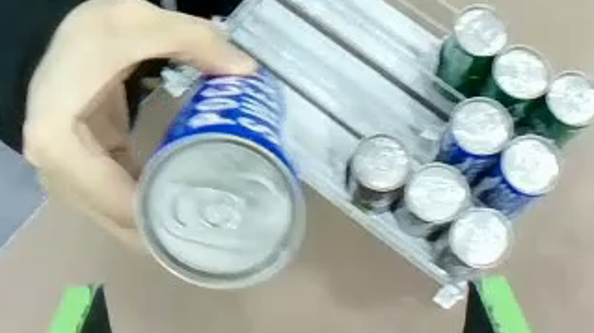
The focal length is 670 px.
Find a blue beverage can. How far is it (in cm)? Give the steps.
Location: (479, 131)
Edges: (450, 123), (500, 152)
Span in pixels = √((500 − 450)² + (152 − 123)²) = 58 px
True span ≈ 4.9 cm
Depth = focal length × true span ÷ span in pixels = 670 × 4.9 ÷ 58 = 56.6 cm
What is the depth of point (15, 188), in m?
1.62
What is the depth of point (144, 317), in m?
0.64
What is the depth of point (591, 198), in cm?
66.1
